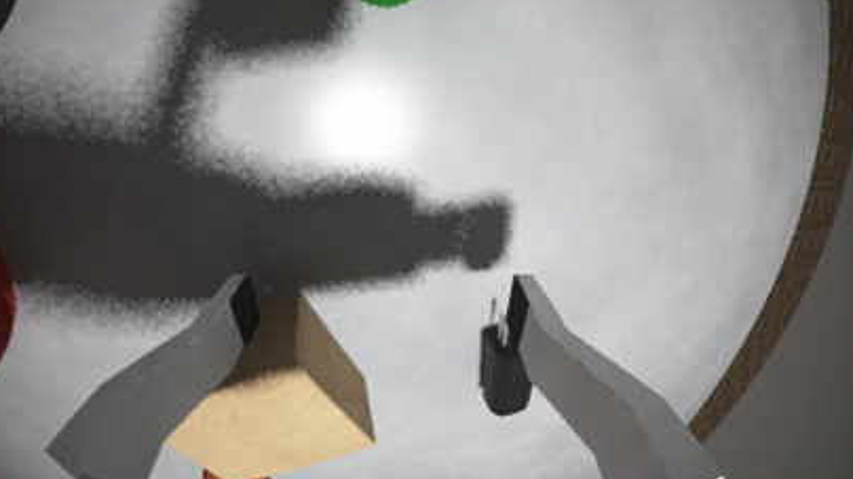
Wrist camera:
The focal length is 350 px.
### Is the box at (281, 401) positioned to the left or right of the gripper in this frame? Tell me briefly.
From what I can see, left.

### fingertips to the plug at (505, 374) under 100 millimetres? Write 1 for yes and 0 for no.
1

### whats the distance gripper tips -> the spot at pixel (427, 89)
Use millimetres. Tell me briefly.
68 millimetres, roughly.

### How far apart are the jaw tips and the spot at pixel (391, 361) (millimetres)? Answer in a sentence.
Distance is 55 millimetres.

